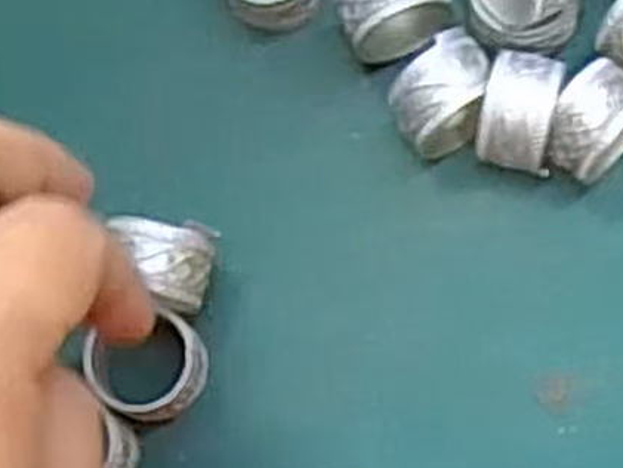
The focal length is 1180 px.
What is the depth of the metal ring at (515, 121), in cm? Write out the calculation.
Endpoints: (530, 53), (508, 170)
Physical span: about 3.0 cm
Span in pixels = sqrt((530 - 508)^2 + (170 - 53)^2) = 119 px
Depth = focal length * physical span / span in pixels = 1180 * 3.0 / 119 = 29.7 cm
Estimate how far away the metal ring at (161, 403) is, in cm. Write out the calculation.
Endpoints: (81, 365), (209, 365)
Physical span: about 3.1 cm
Span in pixels = 209 - 81 = 128 px
Depth = focal length * physical span / span in pixels = 1180 * 3.1 / 128 = 28.6 cm
